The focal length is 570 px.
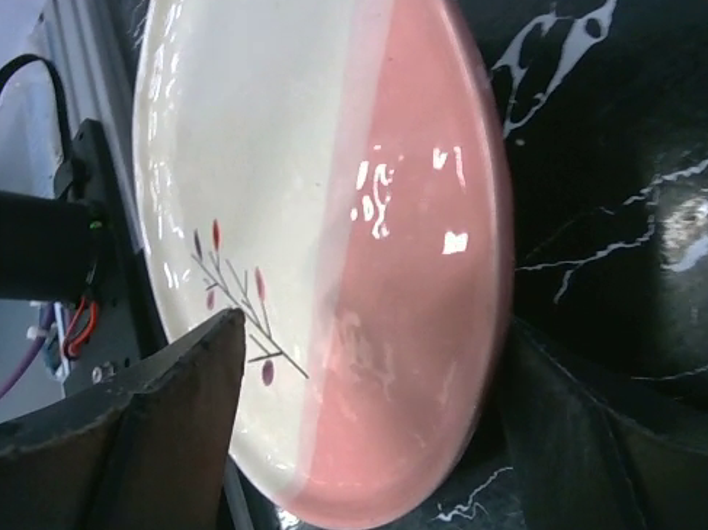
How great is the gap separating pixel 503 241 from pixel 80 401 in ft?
0.252

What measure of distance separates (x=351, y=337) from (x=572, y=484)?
80 mm

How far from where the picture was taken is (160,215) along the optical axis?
25.6 cm

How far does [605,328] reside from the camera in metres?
0.149

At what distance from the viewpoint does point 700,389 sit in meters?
0.132

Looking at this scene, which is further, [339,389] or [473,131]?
[339,389]

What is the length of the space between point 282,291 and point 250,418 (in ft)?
0.196

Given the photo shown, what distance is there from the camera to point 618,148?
15.2 cm

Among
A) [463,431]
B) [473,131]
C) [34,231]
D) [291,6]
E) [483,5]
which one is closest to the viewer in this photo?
[473,131]

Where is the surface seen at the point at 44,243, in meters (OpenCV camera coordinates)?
(-0.172, -0.012, 0.319)

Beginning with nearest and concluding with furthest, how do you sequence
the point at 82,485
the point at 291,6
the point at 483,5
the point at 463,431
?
1. the point at 82,485
2. the point at 463,431
3. the point at 291,6
4. the point at 483,5

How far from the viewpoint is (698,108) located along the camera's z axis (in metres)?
0.139

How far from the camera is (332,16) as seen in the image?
0.146 meters

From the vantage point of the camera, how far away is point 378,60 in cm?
13.3

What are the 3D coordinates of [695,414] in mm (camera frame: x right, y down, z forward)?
(50, 22, 81)

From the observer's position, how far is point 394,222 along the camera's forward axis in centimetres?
13.5

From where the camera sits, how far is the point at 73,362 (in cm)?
36.7

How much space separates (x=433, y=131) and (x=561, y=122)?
6.4 centimetres

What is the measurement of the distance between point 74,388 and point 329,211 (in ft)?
0.906

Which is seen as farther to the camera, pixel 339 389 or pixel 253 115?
pixel 253 115

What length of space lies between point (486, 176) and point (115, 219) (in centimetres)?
29.8

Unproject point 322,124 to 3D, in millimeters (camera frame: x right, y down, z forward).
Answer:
(-9, -39, 157)

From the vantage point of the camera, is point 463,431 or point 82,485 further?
point 463,431
